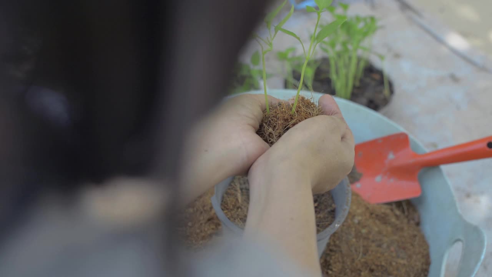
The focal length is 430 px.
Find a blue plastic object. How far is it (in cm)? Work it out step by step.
Position in the image: (431, 197)
Endpoints: (283, 89), (480, 262)
Size in the image = √((480 - 283)² + (262 - 89)²) = 262 px
Real size ≈ 36.0 cm
Distance from the camera = focal length × real size / size in the image = 430 × 36.0 / 262 = 59.1 cm
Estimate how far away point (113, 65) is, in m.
0.222
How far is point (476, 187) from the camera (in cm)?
72.4
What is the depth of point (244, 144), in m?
0.423
